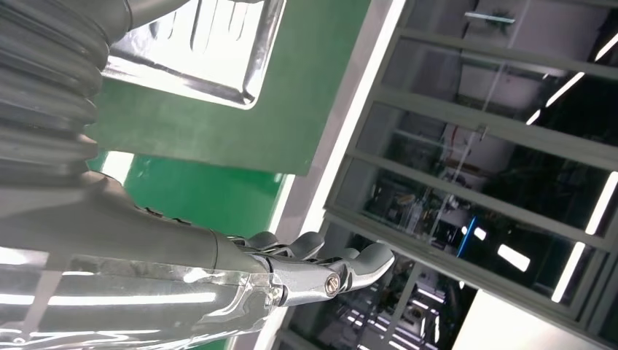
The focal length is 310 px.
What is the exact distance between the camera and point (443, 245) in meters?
2.353

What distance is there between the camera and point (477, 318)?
218.2 cm

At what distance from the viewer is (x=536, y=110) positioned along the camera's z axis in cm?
221.9

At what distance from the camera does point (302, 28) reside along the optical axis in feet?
1.811

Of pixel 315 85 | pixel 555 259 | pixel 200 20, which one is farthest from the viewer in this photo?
pixel 555 259

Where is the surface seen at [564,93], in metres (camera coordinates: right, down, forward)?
(1.783, -0.593, 2.165)

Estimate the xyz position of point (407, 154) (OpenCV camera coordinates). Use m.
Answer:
(0.787, -0.197, 2.509)

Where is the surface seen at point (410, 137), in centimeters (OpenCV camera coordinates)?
(81.7, -33.1, 251.0)

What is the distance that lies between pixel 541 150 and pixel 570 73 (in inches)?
22.50

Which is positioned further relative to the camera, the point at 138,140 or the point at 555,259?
the point at 555,259

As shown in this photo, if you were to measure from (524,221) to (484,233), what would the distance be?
0.270 meters

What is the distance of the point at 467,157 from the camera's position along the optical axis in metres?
2.358

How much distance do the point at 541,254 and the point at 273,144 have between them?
7.613 feet

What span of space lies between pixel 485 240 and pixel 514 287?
1.146 feet

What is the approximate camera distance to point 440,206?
2.385 metres

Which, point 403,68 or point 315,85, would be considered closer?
point 315,85

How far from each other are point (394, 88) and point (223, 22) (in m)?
2.457

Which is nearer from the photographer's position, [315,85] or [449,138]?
[315,85]

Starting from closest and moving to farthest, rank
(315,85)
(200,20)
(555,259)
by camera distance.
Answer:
(200,20)
(315,85)
(555,259)

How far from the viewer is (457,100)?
7.914 ft

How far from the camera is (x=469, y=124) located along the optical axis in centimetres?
234.2

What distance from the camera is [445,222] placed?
2.362 m

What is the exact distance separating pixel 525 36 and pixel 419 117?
36.50 inches
